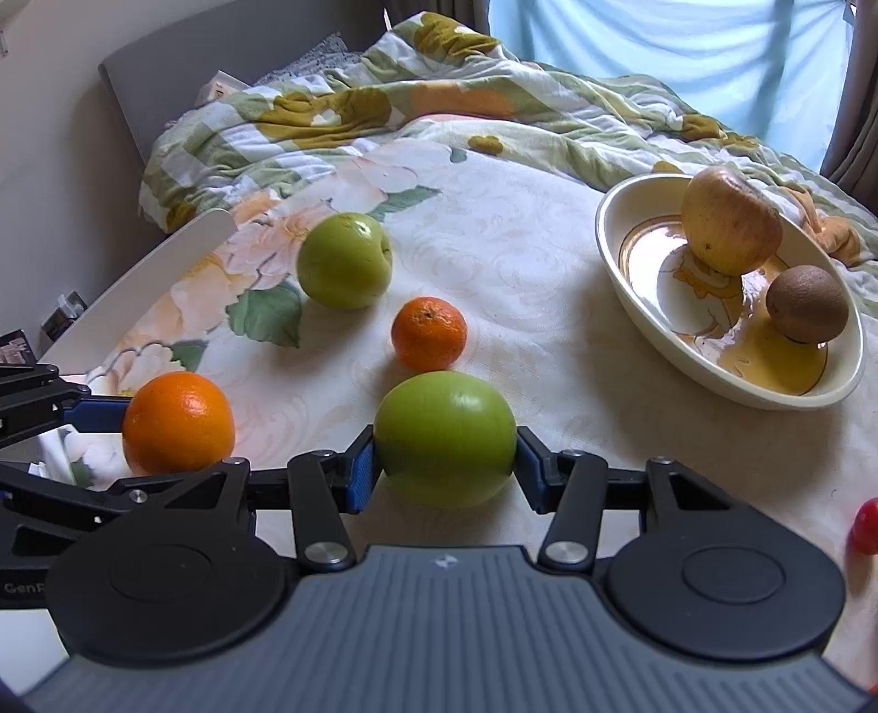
With scissors working down from the picture's top, which of the green apple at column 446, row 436 or the kiwi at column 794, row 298 do they reach first?
Answer: The kiwi
Would pushing the kiwi to the left, as seen from the camera, move it toward the green apple?
Answer: Yes
If the kiwi drifted to the left in the image and the green apple didn't move, would the two get closer horizontally?
Answer: Yes
In 'the green apple is ___ the camera than the kiwi', which phrase, farther from or closer to, would make the sentence right?
Answer: Closer to
If the image is covered over from the bottom upward, is the kiwi hidden before the green apple?
Answer: No
Suppose the kiwi were placed in the green apple's spot. Would it appear larger in the camera image than it does now?
Answer: Yes
